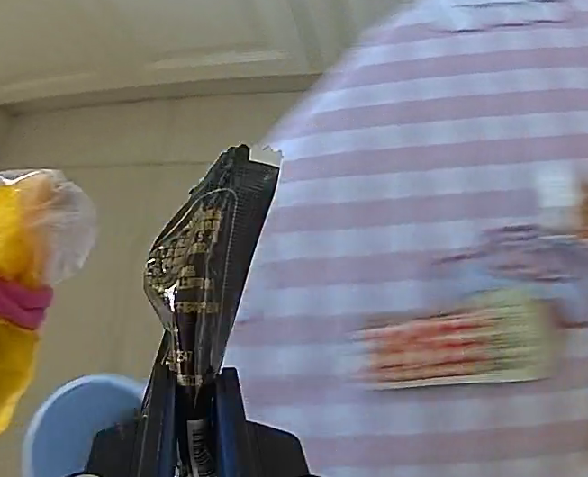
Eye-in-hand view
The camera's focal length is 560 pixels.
**does the black foil packet at [206, 262] sit closer to the lens than the spot at pixel [152, 37] does
Reply YES or NO.**
YES

**Distance of the spot at pixel [266, 13] from the lens?**
35.7 inches

**The spot at pixel [293, 317] and the spot at pixel [18, 286]: which one is nearer to the camera?**
the spot at pixel [18, 286]

**Report the point-to-point distance between the spot at pixel [124, 319] and the black foil packet at [206, 262].**
38.5 inches

**Kindly provide the distance between the spot at pixel [159, 145] and the spot at pixel [293, 317].**
40.0 inches

